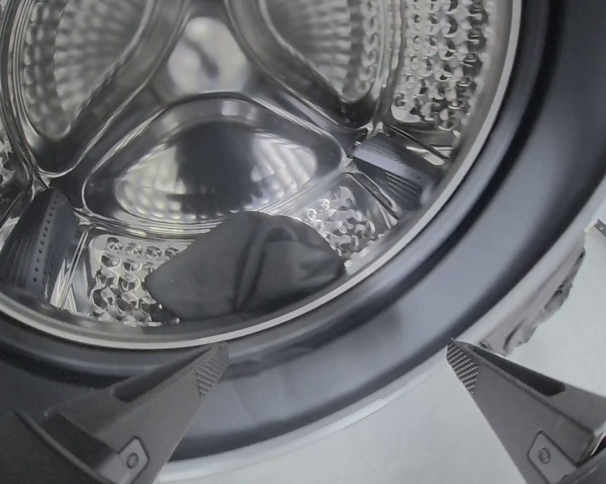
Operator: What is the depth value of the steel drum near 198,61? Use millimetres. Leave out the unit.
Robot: 193
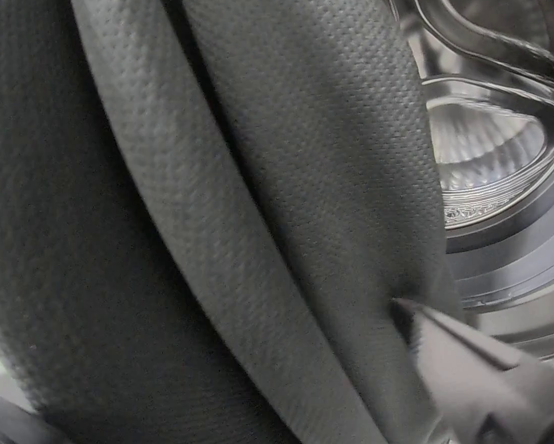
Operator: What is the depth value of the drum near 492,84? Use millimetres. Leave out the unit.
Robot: 269
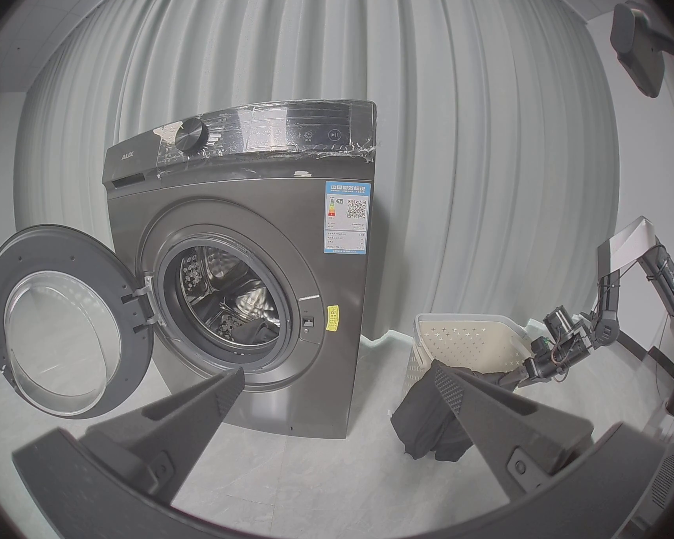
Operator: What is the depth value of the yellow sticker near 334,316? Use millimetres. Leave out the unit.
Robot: 362
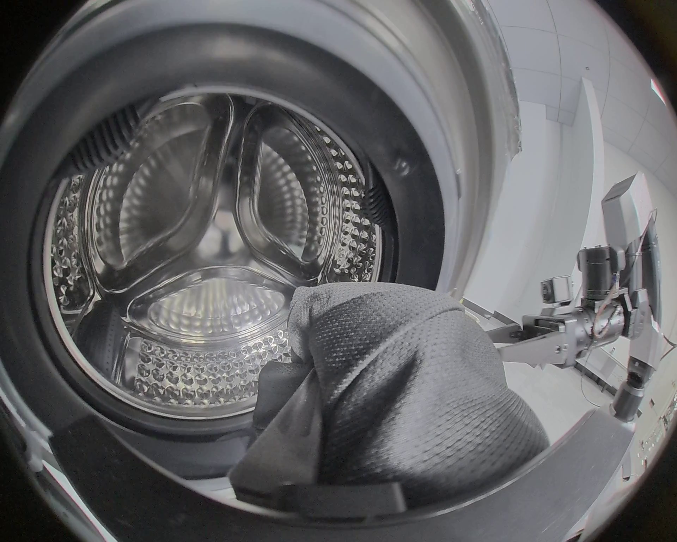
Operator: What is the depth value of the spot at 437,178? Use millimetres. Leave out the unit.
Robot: 78
